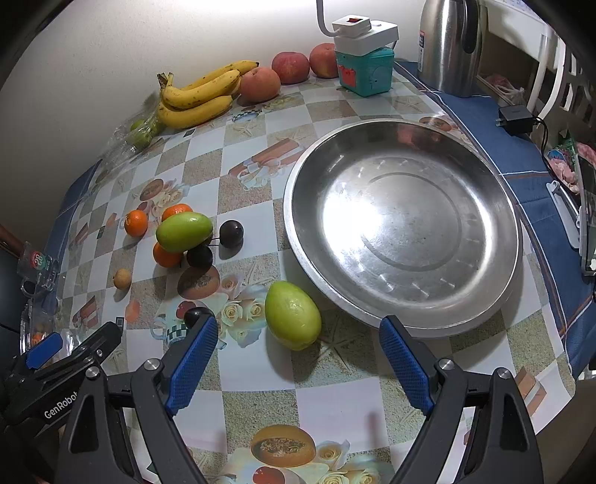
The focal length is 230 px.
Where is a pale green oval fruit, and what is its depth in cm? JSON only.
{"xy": [292, 316], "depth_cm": 15.3}
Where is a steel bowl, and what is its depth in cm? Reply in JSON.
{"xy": [398, 220], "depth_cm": 20.1}
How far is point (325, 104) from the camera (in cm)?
29.6
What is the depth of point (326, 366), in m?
0.163
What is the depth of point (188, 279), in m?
0.220
